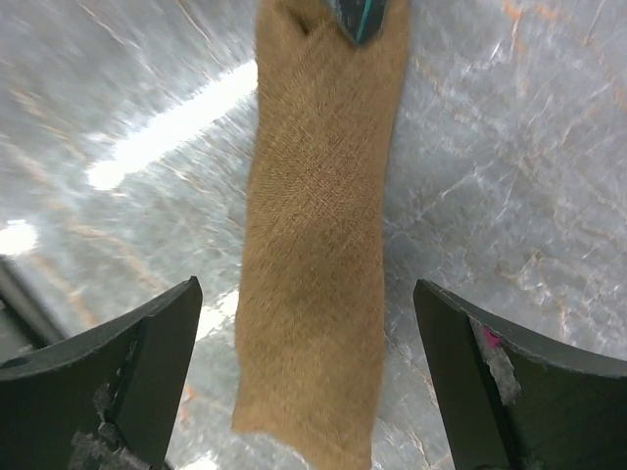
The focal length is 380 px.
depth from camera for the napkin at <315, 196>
About 17.7 cm.
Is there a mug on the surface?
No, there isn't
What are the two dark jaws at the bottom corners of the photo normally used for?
Gripping objects
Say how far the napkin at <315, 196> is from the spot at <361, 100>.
Around 4.9 cm, point to point.
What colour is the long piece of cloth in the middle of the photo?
Brown
